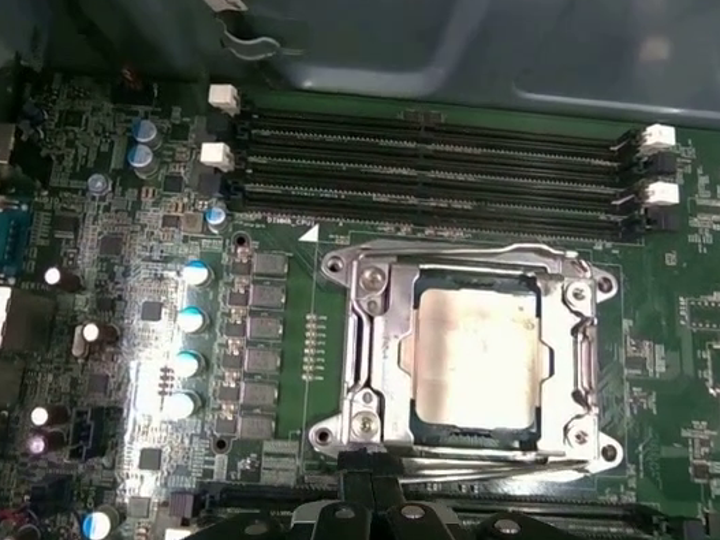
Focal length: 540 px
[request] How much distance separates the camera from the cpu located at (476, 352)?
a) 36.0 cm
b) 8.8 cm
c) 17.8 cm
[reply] c
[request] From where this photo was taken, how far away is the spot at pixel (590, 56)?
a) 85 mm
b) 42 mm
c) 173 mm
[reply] c
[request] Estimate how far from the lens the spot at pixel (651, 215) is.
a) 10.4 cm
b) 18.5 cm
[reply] b
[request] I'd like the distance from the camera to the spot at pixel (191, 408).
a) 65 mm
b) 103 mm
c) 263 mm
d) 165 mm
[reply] d
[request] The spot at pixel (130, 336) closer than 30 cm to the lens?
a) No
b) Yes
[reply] b
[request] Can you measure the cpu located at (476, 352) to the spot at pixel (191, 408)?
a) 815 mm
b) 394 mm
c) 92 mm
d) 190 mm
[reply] c
